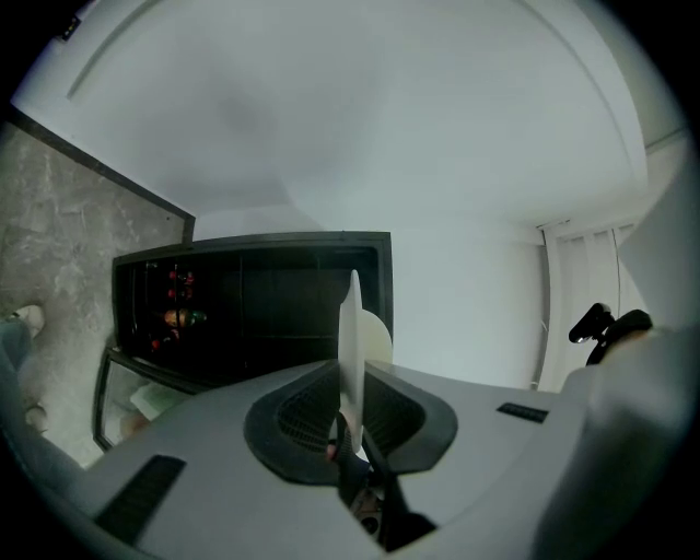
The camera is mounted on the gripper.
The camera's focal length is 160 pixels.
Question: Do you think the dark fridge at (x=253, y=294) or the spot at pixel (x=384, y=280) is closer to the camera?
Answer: spot at pixel (x=384, y=280)

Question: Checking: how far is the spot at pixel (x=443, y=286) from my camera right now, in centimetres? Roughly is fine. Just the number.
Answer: 78

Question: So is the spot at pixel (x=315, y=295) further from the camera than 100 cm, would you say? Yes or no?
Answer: no

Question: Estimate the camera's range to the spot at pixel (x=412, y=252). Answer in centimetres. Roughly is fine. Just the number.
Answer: 77

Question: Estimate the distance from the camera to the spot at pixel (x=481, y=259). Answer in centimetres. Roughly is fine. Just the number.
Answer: 82

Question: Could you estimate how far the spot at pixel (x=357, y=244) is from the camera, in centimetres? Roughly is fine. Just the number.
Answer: 34

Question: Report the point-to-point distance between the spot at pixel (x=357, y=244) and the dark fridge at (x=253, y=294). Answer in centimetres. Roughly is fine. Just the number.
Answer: 48

